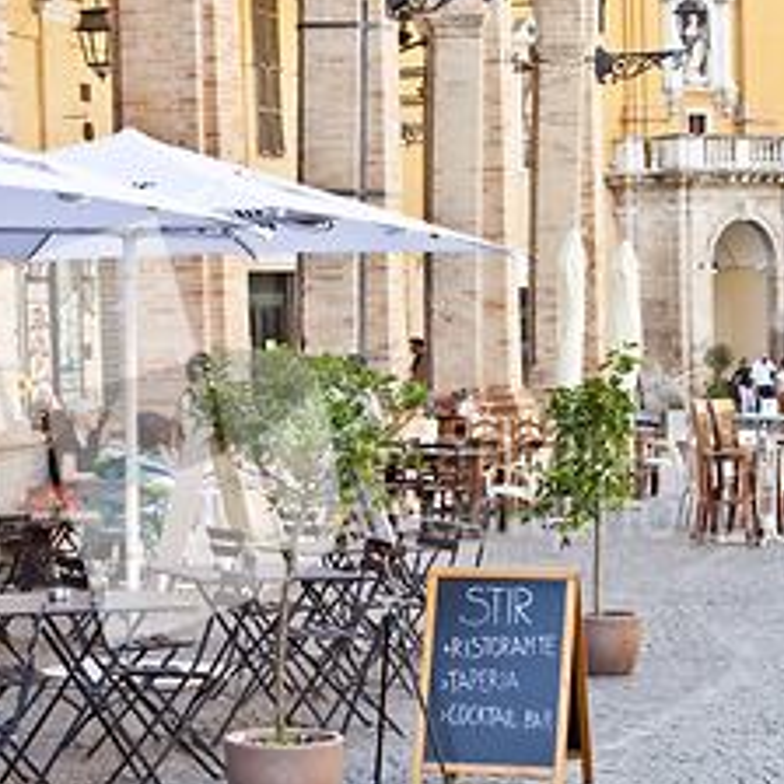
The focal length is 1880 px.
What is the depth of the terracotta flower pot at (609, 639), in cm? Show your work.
Opposite edges: (612, 610), (612, 675)
Physical size ≈ 32.9 cm
Apparent size = 675 - 610 = 65 px
Depth = focal length × physical size / apparent size = 1880 × 32.9 / 65 = 951.6 cm
